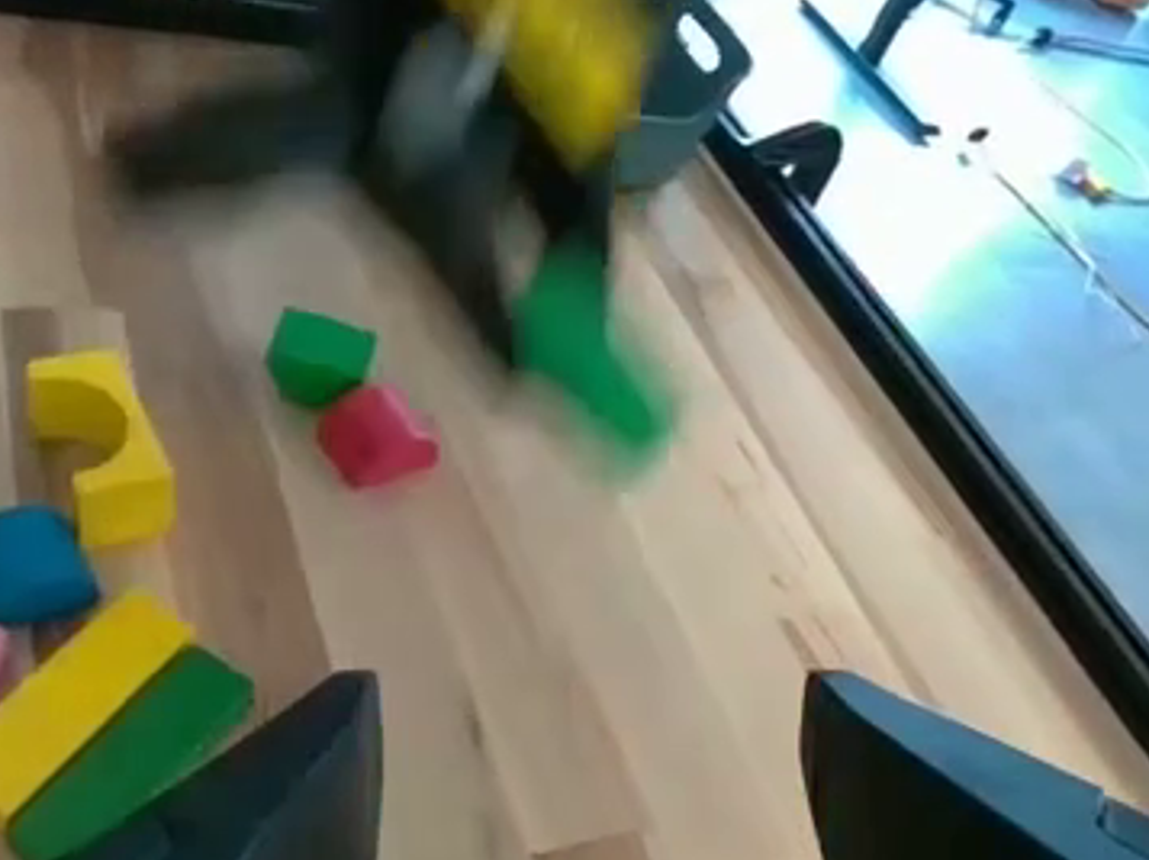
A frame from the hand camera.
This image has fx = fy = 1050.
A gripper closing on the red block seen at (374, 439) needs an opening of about 3.5 cm.
